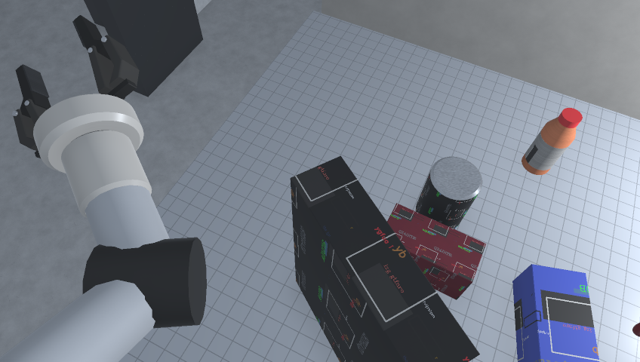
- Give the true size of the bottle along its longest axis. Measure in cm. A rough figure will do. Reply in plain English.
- About 13 centimeters.
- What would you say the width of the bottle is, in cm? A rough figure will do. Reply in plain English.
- I'd say 5 centimeters.
